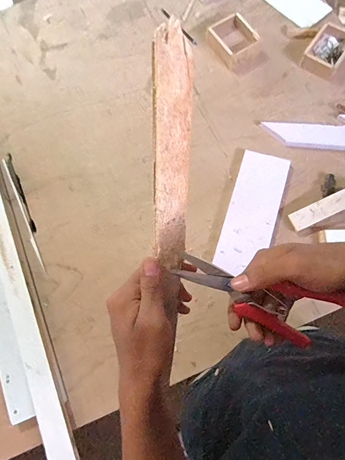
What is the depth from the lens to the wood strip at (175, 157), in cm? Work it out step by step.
Edges: (172, 15), (172, 268)
Physical span across the line of sight ≈ 23.7 cm
Span in pixels = 268 − 15 = 253 px
Focal length ≈ 300 px
Distance = focal length × physical span / span in pixels = 300 × 23.7 / 253 = 28.1 cm
